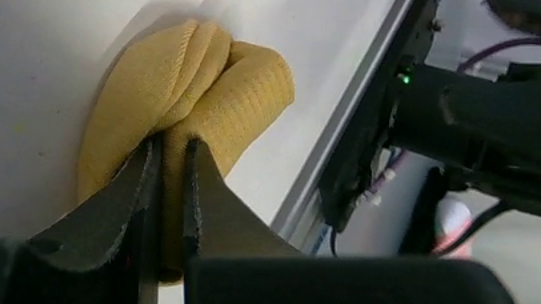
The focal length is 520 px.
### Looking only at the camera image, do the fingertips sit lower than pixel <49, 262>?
no

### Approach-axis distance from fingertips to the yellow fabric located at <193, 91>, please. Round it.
1 centimeter

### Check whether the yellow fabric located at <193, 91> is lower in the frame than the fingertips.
no

